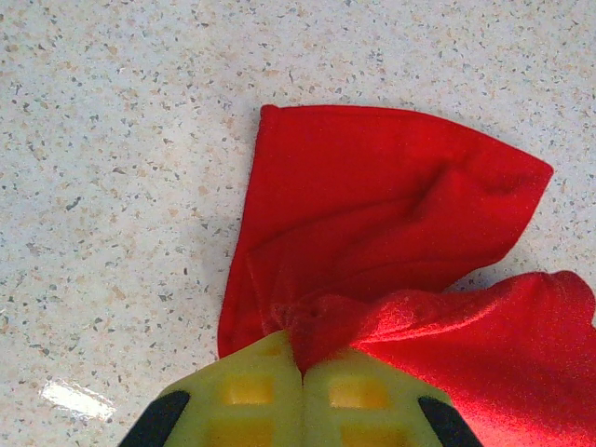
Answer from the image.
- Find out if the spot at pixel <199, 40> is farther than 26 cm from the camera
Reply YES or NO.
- NO
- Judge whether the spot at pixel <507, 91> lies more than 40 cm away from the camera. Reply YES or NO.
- NO
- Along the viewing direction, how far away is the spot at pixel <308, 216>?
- 18.5 cm
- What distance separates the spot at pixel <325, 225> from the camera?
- 18.4 cm
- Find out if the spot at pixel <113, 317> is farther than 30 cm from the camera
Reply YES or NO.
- NO
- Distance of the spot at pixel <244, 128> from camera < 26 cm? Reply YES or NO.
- YES
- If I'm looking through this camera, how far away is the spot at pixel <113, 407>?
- 16.3 cm
